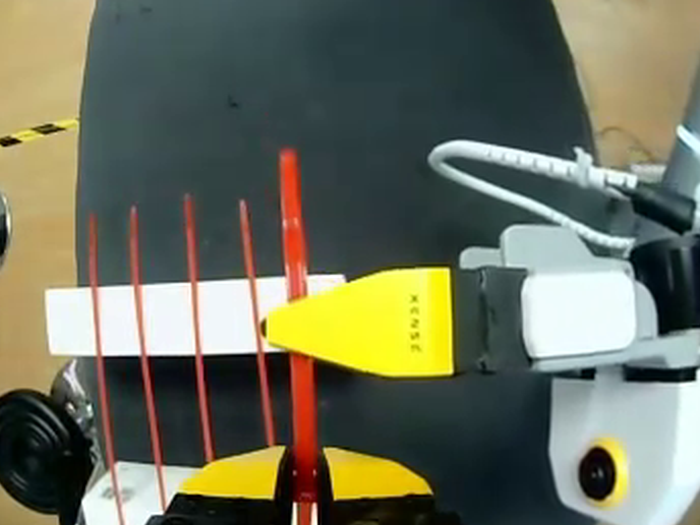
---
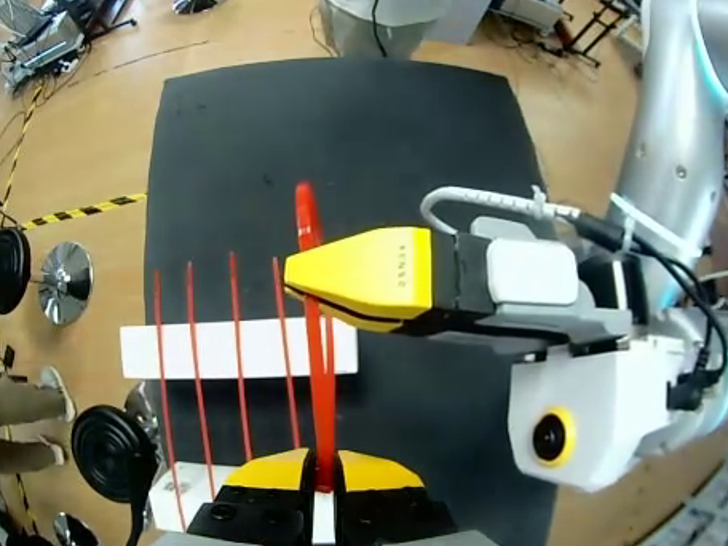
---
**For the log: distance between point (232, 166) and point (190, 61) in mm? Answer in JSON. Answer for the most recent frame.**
{"result_mm": 1420}

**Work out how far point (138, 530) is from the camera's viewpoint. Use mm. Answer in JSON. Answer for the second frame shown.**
{"result_mm": 462}

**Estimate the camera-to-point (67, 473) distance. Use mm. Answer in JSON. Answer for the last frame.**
{"result_mm": 930}

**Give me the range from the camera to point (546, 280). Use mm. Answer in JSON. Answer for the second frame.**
{"result_mm": 97}

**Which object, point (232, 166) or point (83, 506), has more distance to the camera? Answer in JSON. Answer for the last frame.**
{"result": "point (83, 506)"}

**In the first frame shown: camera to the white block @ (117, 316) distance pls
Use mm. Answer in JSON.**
{"result_mm": 335}

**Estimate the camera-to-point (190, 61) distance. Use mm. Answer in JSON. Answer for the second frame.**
{"result_mm": 1318}

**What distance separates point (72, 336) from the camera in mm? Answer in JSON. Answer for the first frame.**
{"result_mm": 327}

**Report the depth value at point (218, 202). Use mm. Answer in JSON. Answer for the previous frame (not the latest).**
{"result_mm": 459}

